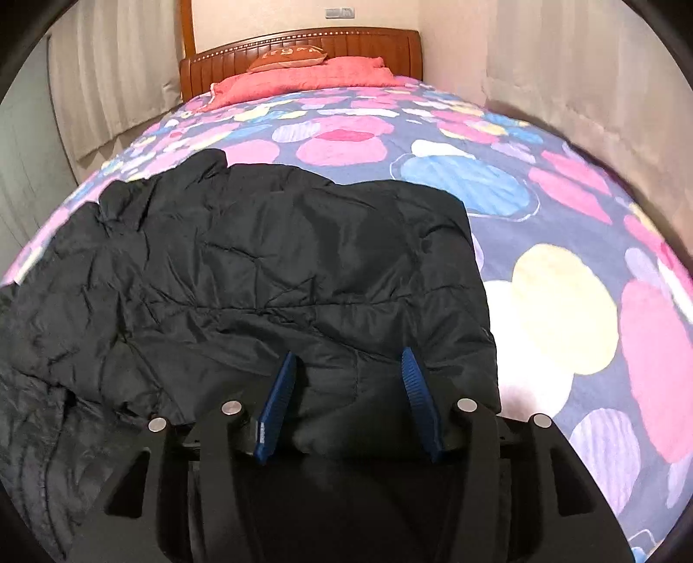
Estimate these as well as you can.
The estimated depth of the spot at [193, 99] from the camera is 107 centimeters.
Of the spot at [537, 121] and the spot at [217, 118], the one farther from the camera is the spot at [217, 118].
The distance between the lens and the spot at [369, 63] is 94 centimeters.
